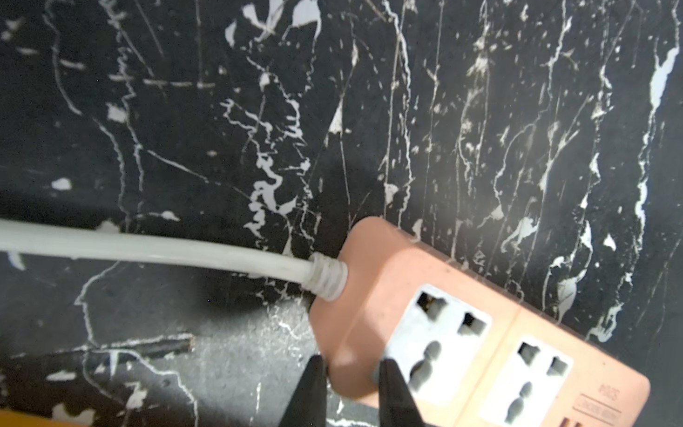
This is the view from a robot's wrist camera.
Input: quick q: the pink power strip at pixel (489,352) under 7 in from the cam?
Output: yep
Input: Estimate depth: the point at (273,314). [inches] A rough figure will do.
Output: 5 in
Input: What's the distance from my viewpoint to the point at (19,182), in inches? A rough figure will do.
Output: 4 in
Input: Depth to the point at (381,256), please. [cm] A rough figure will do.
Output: 9 cm
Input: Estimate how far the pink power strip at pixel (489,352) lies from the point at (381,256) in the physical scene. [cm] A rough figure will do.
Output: 5 cm
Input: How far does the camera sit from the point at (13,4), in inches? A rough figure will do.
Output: 3 in
